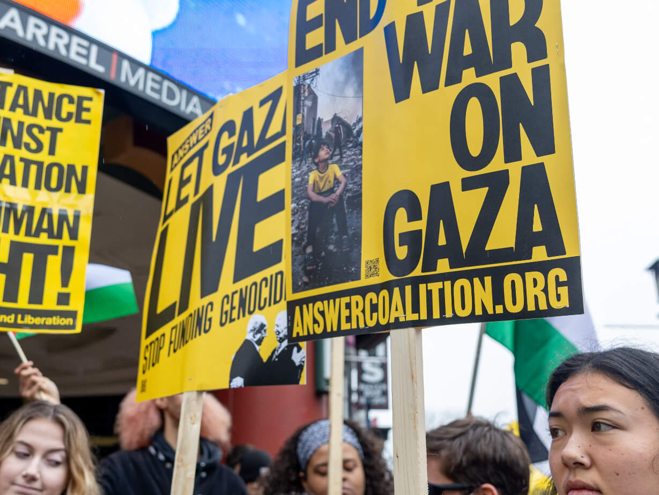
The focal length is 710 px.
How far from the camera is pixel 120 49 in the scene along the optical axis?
4.74 meters

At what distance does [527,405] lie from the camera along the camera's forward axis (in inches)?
161

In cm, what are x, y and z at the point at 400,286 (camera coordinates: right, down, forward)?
(15, 9, 155)

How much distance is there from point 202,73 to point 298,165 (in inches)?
149

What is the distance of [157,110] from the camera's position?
4.86 meters

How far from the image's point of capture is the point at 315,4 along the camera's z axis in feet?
6.57

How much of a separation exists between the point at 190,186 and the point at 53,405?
1.00m

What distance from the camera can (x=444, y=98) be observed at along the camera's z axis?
5.32 feet

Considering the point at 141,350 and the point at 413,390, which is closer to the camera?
the point at 413,390

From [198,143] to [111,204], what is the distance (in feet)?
13.4

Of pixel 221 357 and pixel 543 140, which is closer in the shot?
pixel 543 140

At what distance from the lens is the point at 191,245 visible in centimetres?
259

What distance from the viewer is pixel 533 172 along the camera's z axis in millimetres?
1441

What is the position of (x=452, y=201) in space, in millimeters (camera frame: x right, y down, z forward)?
(263, -98, 1528)

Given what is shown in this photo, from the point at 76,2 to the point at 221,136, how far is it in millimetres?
2665

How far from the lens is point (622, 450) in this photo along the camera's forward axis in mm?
1377

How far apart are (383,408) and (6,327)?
40.3ft

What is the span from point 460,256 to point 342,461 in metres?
1.89

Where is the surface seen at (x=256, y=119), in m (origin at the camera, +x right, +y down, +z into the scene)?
(-0.25, -0.44, 2.46)

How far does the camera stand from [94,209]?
22.6 ft

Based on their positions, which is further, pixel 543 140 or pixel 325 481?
pixel 325 481

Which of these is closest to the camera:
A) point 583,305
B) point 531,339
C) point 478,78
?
point 583,305

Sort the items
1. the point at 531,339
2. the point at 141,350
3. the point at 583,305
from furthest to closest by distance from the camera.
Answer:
the point at 531,339, the point at 141,350, the point at 583,305
